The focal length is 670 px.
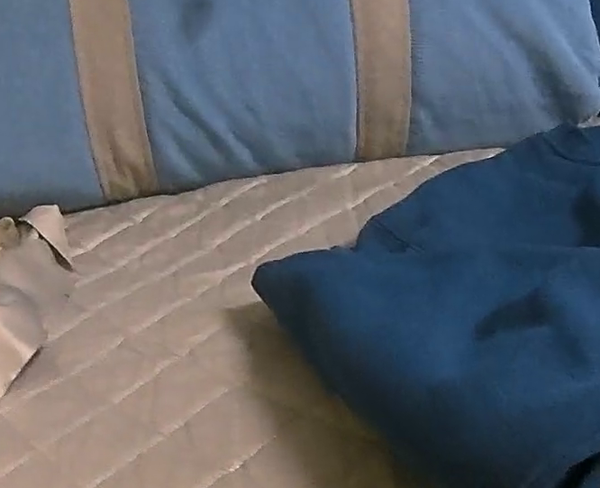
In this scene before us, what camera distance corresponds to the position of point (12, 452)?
27.6cm

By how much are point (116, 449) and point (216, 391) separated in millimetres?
53

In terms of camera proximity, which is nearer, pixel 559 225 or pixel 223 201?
pixel 559 225

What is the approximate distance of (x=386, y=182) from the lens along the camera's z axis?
48.0 centimetres

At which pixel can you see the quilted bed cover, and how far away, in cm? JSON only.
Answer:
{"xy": [198, 345], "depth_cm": 33.3}

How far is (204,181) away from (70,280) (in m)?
0.134

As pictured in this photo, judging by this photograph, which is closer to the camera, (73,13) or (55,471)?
(55,471)

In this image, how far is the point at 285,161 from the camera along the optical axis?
0.503 m

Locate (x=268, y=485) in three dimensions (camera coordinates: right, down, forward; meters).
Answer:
(-0.012, 0.089, 0.239)

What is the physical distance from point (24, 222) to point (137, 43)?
14.9cm

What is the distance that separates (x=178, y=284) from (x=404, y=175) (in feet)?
0.622

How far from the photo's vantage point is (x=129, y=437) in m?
0.277

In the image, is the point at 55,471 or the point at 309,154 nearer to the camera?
the point at 55,471

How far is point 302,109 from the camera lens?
1.569 feet

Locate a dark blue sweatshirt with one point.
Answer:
(586, 301)

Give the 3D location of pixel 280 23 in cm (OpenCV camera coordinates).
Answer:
(-1.5, -15.6, 45.6)

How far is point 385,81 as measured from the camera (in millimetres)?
476

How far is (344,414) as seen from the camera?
0.268m

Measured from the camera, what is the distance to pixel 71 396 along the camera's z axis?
31.0 cm
